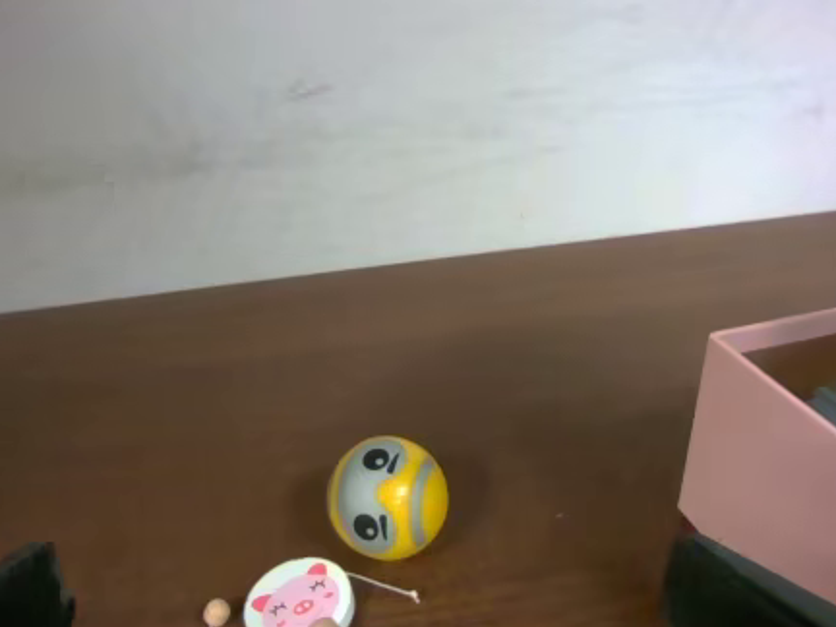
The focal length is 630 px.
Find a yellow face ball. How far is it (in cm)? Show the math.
Position in the image: (389, 482)
Endpoints: (345, 455), (430, 540)
Span in pixels = √((430 − 345)² + (540 − 455)²) = 120 px
Actual span ≈ 5.5 cm
Distance = focal length × actual span ÷ span in pixels = 630 × 5.5 ÷ 120 = 28.9 cm
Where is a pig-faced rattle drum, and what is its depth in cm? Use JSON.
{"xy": [298, 608], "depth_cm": 28.0}
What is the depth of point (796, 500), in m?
0.217
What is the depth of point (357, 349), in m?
0.498
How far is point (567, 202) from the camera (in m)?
0.611
